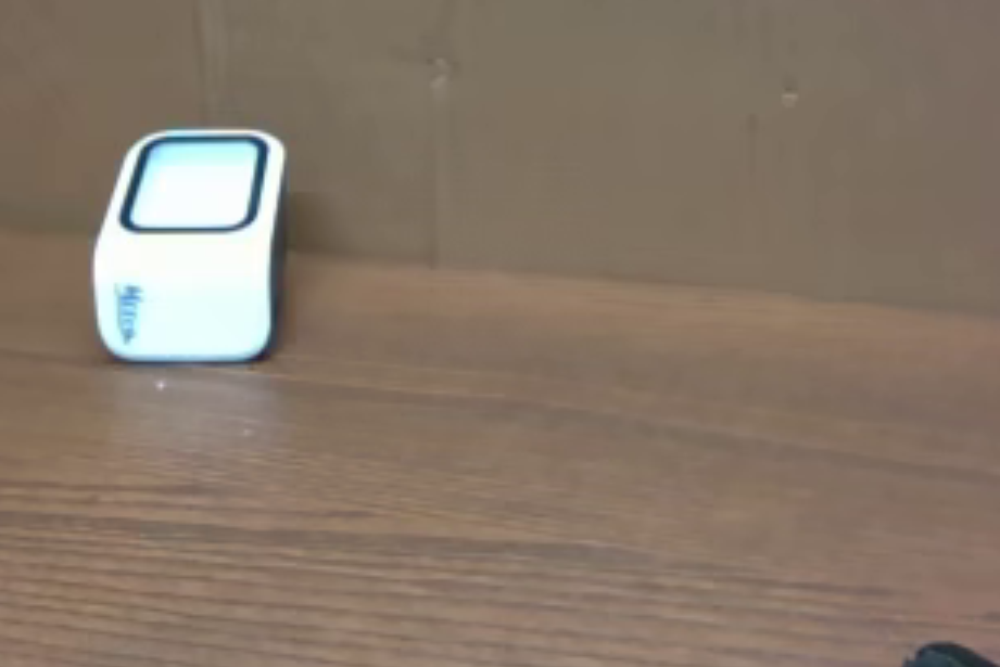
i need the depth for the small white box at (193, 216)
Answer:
547 mm
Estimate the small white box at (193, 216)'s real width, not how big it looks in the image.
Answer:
92 mm
